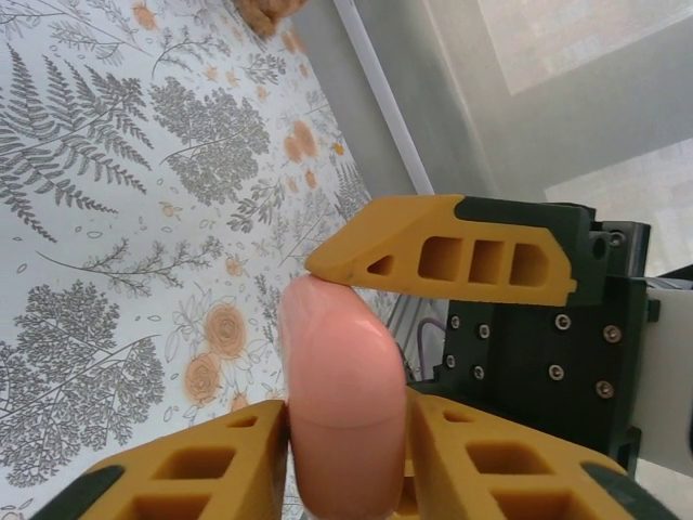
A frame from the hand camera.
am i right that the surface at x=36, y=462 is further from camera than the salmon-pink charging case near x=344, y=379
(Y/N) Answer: Y
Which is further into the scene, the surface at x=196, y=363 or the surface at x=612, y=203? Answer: the surface at x=612, y=203
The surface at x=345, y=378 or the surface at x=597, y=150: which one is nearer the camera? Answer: the surface at x=345, y=378
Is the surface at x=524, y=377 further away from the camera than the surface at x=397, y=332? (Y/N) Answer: N
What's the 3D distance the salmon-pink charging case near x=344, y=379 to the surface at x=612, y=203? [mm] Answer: 730 mm
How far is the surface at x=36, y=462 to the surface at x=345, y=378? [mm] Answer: 191 mm
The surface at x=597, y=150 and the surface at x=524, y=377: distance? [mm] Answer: 624 mm
